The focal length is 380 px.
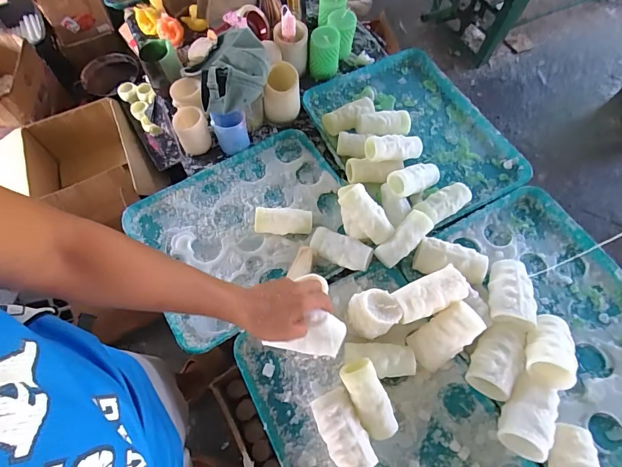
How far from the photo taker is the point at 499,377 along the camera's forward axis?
60.7 cm

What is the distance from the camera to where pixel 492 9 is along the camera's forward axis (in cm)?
193.5

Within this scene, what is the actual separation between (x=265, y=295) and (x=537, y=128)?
1778 millimetres

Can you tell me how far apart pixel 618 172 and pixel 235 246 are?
5.755 feet

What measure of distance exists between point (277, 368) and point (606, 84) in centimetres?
211.9

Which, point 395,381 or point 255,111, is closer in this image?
point 395,381

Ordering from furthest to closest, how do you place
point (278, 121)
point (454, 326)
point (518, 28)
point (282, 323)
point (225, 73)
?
point (518, 28)
point (278, 121)
point (225, 73)
point (454, 326)
point (282, 323)

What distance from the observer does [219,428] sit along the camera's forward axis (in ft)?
4.012

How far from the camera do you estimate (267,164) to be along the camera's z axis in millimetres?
827

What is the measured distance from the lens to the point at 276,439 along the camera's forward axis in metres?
0.613

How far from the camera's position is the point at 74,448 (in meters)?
0.270

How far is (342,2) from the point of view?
0.904 metres

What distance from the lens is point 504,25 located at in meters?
1.736

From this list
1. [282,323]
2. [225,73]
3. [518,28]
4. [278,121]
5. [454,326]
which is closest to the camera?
[282,323]

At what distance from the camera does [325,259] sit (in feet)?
2.432

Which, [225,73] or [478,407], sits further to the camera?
[225,73]

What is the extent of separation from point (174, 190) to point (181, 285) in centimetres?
38.5

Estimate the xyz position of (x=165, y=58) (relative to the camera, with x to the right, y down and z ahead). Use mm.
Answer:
(-322, -385, 796)

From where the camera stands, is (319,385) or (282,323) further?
(319,385)

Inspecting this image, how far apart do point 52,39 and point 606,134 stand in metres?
2.486

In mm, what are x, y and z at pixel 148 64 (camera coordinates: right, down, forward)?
(-363, -376, 805)

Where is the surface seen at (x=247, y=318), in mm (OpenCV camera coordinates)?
(-85, 112, 498)

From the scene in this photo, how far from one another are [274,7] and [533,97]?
4.754 ft
